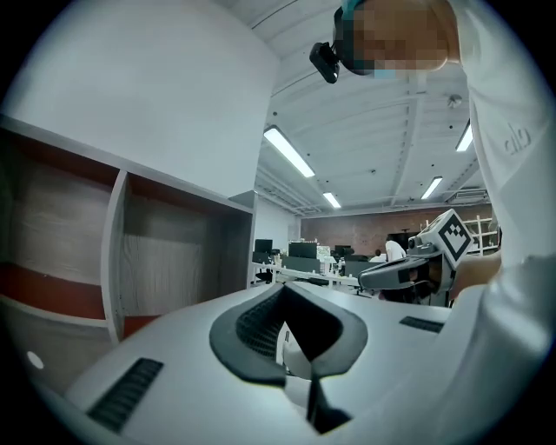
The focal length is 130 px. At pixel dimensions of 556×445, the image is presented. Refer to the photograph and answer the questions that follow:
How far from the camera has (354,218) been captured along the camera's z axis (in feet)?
15.758

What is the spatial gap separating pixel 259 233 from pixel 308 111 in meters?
3.426

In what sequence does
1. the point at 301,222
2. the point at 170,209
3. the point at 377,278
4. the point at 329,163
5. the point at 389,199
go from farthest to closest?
1. the point at 301,222
2. the point at 389,199
3. the point at 329,163
4. the point at 170,209
5. the point at 377,278

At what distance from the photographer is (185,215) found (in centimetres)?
28.7

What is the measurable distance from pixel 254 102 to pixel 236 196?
51.5cm

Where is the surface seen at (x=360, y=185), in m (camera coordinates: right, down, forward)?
(2.224, -0.955, 3.176)

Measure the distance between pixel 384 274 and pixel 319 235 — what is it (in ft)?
18.185

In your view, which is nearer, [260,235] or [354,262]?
[354,262]

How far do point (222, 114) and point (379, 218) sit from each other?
5596mm

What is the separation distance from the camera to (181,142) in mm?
270

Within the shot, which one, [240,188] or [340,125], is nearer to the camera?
[240,188]

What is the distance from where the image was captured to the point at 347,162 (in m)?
2.377

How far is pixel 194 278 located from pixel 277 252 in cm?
321.3

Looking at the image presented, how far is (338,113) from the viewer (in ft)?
4.431

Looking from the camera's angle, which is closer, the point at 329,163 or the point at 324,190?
the point at 329,163

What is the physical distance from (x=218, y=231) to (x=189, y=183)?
0.500ft

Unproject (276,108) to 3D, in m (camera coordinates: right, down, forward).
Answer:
(-0.023, -1.458, 1.391)

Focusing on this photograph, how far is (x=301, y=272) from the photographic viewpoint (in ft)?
7.602

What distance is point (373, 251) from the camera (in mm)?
4170

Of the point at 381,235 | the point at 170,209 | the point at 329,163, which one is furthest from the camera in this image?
the point at 381,235

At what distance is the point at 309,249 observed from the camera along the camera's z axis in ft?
8.175

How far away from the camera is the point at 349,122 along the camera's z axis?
144.9cm

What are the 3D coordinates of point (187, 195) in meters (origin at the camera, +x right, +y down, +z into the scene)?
(-0.160, -0.045, 0.201)
